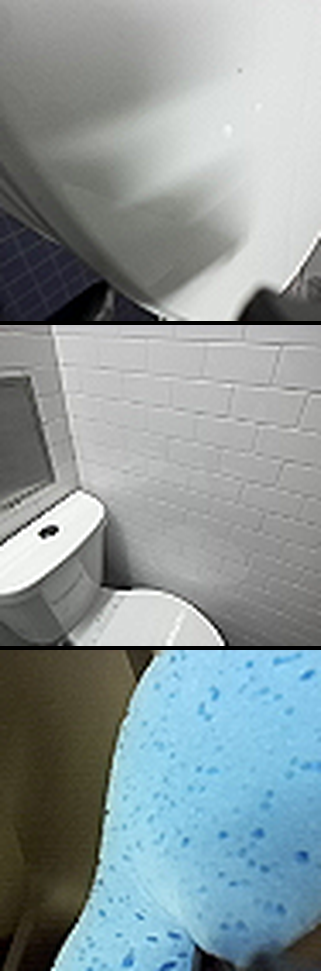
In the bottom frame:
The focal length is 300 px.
What depth does the camera see the spot at 21,686 at? 8.6 inches
Give me the direct distance from the spot at 56,877 to the spot at 49,750. 3.5 inches
Quick sanity check: the spot at 302,949 more than 10 inches out from the camera? Return a boolean. false
